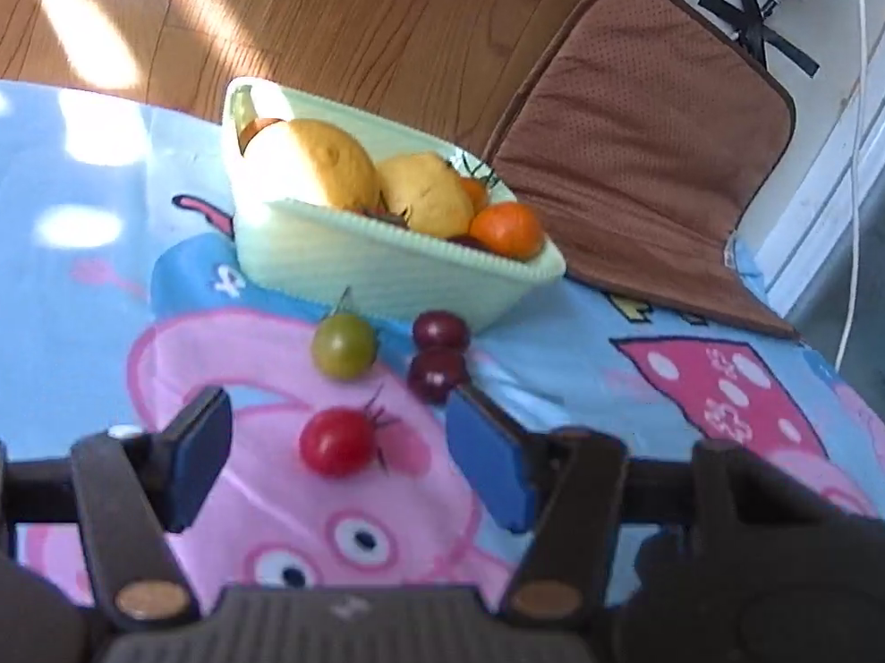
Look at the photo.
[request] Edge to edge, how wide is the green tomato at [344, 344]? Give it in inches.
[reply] 1.0 in
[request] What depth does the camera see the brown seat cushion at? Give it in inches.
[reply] 23.1 in
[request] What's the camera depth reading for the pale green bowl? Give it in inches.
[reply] 11.6 in
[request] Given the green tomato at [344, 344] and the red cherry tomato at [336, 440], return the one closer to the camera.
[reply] The red cherry tomato
